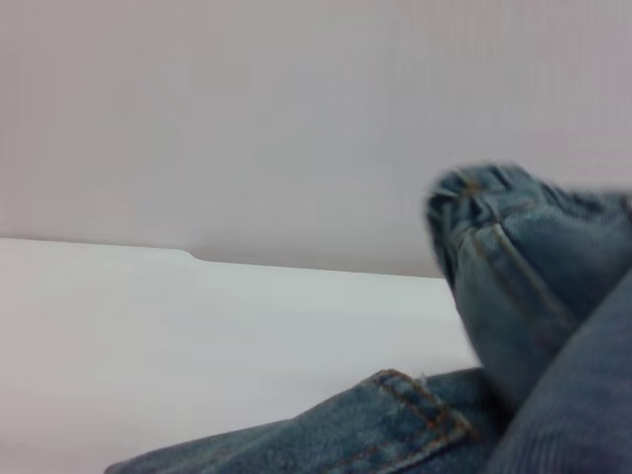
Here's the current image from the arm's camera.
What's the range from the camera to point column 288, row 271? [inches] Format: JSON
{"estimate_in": 19.7}
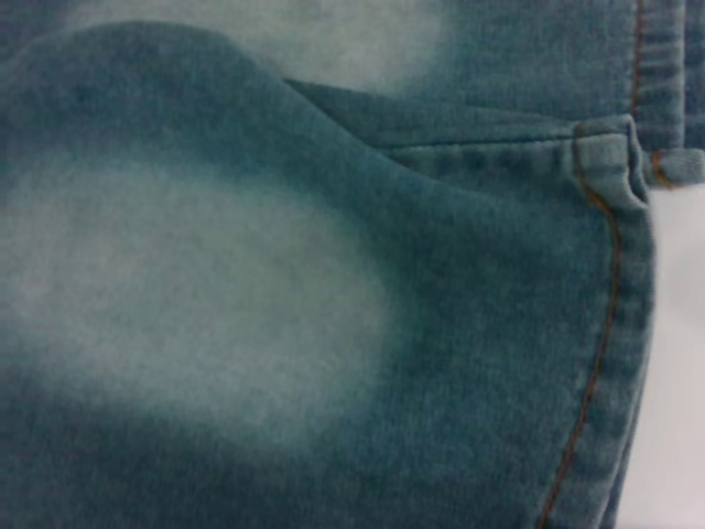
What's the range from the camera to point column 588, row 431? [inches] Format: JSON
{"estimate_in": 8.4}
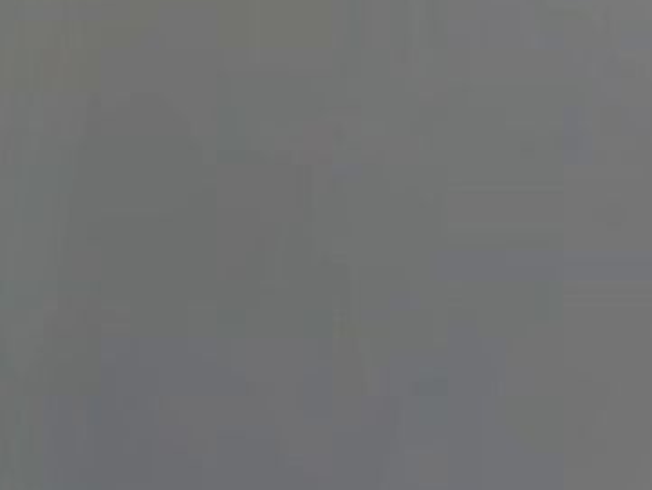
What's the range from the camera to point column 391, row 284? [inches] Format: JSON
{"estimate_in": 17.6}
